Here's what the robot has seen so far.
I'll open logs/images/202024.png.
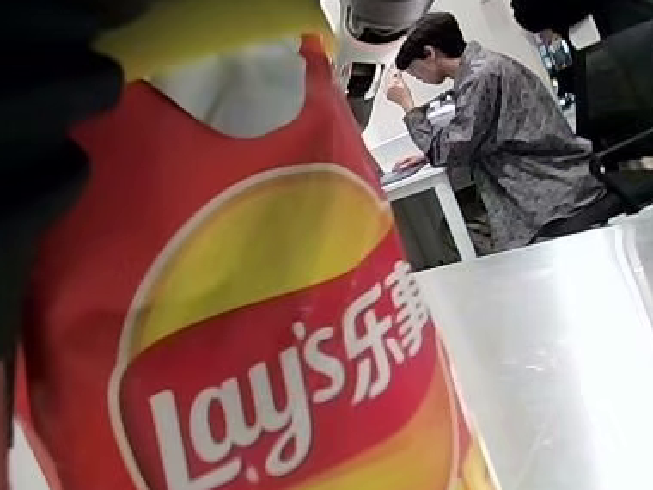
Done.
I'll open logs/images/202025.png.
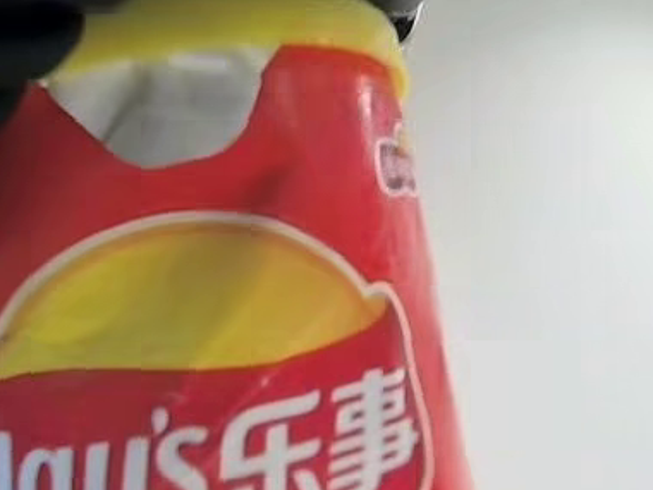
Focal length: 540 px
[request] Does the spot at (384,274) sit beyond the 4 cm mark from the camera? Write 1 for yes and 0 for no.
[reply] 1
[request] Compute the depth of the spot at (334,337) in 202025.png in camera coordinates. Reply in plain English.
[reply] The distance between the lens and the spot at (334,337) in 202025.png is 7.7 cm.
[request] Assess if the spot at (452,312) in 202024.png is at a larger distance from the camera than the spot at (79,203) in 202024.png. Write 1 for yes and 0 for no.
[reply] 1
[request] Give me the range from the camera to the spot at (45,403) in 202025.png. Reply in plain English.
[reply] Measured from the camera, the spot at (45,403) in 202025.png is 6.9 cm away.
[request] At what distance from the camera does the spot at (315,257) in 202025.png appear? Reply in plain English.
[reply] In camera coordinates, the spot at (315,257) in 202025.png has a depth of 7.6 cm.
